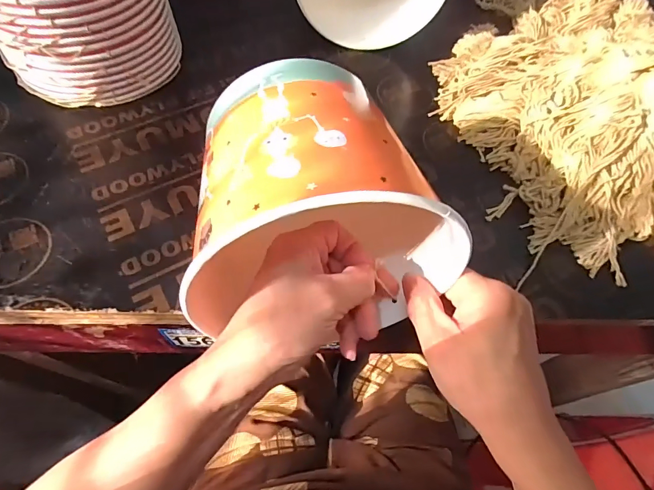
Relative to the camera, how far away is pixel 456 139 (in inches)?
15.84

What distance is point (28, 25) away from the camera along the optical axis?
12.84 inches

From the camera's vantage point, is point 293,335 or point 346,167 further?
point 293,335

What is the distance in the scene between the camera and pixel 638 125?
0.353 metres

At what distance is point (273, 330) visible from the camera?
216 mm

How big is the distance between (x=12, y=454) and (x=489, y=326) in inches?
22.45

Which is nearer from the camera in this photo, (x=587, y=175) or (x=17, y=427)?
(x=587, y=175)

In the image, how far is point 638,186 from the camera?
13.63 inches

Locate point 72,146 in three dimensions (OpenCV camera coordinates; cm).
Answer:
(-23.9, -9.2, 37.2)

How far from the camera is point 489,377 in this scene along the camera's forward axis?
0.219 meters

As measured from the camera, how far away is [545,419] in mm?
224

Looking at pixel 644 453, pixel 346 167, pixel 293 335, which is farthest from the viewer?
pixel 644 453

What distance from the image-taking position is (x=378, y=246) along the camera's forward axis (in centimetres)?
30.2

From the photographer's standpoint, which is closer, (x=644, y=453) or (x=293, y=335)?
(x=293, y=335)

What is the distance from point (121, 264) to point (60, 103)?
20.2 cm

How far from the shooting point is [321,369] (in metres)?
0.559

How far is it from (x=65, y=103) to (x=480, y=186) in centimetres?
41.7

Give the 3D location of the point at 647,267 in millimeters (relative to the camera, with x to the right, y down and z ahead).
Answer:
(276, 19, 341)

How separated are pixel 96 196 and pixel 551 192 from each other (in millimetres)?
402

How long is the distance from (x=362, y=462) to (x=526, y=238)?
31.0cm

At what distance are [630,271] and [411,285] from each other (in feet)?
0.692

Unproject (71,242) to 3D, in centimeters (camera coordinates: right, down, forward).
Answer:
(-20.9, -0.2, 32.3)

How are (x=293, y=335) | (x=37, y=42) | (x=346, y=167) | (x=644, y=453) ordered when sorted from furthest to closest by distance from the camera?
(x=644, y=453) > (x=37, y=42) > (x=293, y=335) > (x=346, y=167)
